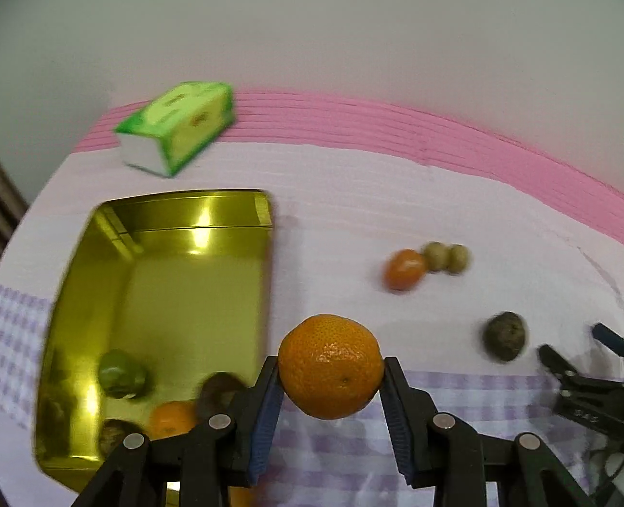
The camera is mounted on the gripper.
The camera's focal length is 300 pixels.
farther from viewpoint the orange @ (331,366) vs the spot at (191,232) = The spot at (191,232).
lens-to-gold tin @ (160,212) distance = 10 in.
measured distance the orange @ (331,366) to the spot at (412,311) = 6 in.
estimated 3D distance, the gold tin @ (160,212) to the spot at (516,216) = 15 in.
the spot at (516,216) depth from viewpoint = 12 in.
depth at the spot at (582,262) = 11 in.
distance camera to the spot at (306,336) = 4 in.
